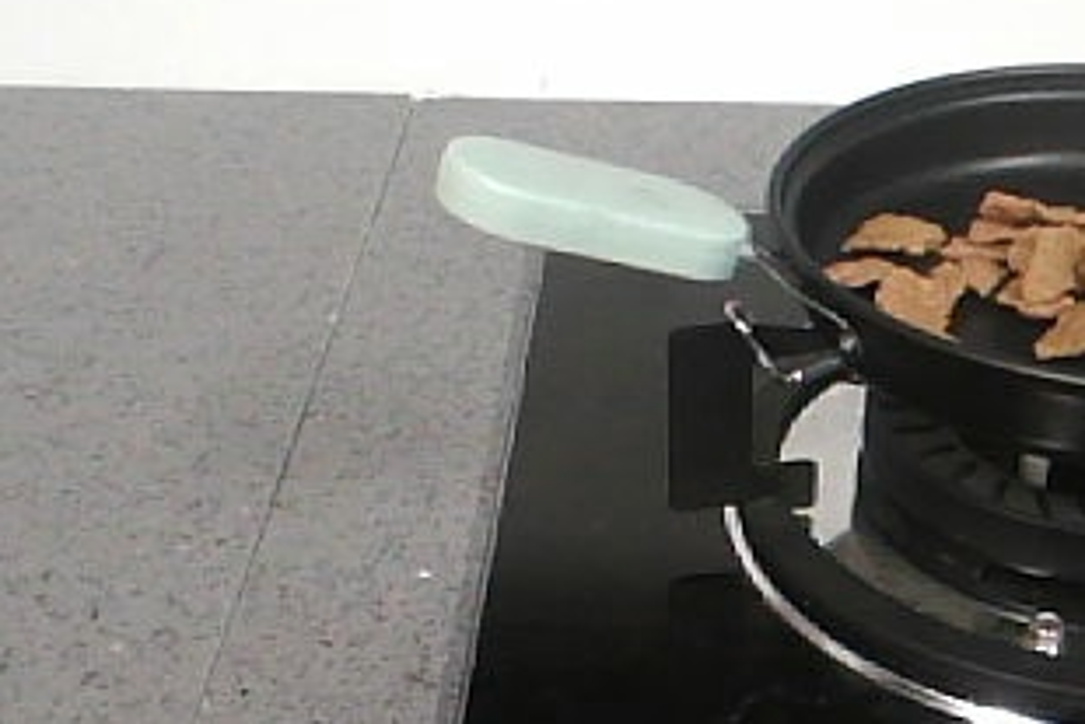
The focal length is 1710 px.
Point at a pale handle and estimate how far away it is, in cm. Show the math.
Pixel: (533, 194)
Edge pixels: (440, 175), (748, 243)
Apparent size = sqrt((748 - 440)^2 + (243 - 175)^2) = 315 px
Real size ≈ 6.2 cm
Distance from the camera = focal length * real size / apparent size = 1710 * 6.2 / 315 = 33.7 cm
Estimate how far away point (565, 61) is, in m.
0.66
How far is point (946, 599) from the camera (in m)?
0.40
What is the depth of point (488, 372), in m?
0.51
